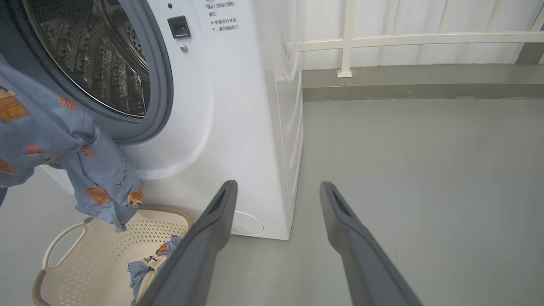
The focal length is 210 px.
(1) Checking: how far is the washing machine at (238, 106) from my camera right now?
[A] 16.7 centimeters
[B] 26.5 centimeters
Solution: B
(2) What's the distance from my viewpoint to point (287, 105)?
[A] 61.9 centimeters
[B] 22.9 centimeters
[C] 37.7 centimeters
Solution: C
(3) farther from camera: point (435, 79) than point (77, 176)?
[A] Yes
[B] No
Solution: A
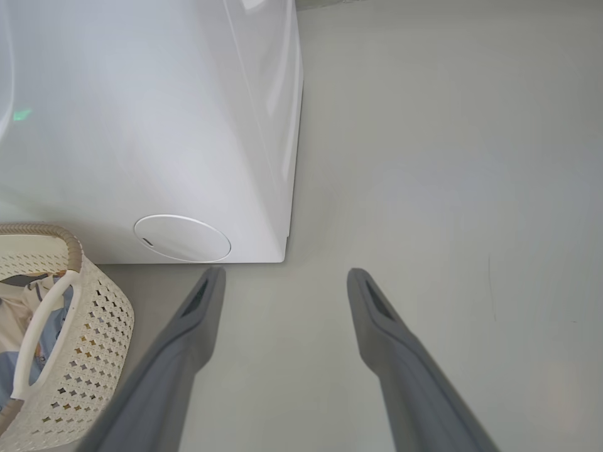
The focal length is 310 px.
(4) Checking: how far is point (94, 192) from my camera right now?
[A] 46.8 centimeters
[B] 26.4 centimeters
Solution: B
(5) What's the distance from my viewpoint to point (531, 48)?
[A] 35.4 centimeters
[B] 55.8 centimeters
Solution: B
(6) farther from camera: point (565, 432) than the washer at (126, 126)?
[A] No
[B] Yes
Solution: B
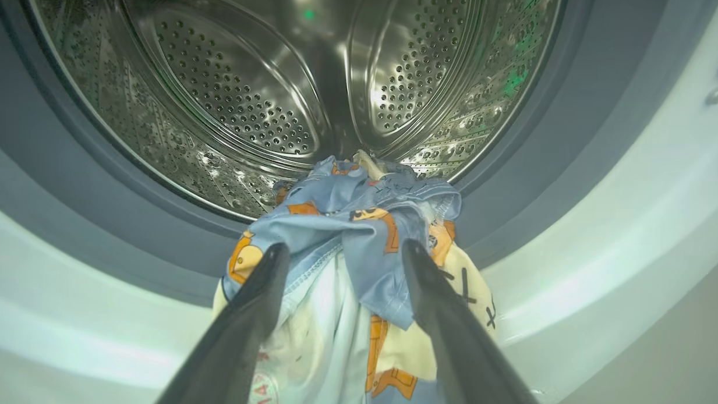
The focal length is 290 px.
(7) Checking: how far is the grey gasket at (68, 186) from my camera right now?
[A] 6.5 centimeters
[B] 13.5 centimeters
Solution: B
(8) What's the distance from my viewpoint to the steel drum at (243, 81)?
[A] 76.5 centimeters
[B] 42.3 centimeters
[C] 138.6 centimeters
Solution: B
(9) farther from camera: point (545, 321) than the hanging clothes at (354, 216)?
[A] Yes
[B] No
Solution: A
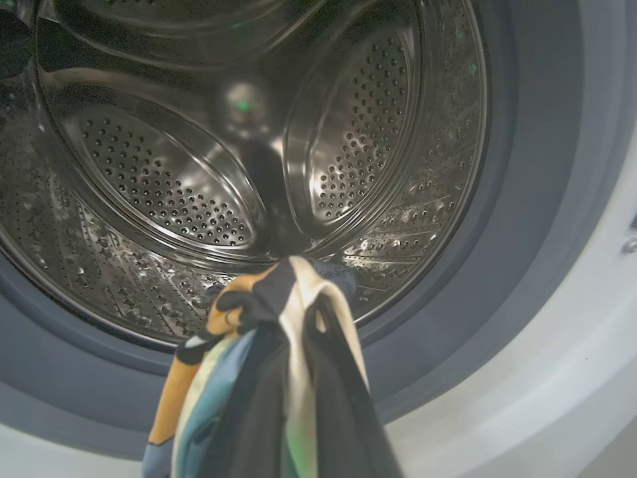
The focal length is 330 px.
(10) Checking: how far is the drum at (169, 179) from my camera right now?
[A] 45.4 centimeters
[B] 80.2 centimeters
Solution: A
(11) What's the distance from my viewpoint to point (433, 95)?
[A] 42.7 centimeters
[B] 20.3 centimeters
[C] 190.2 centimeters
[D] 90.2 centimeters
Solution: A
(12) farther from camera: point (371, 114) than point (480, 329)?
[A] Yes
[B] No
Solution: A
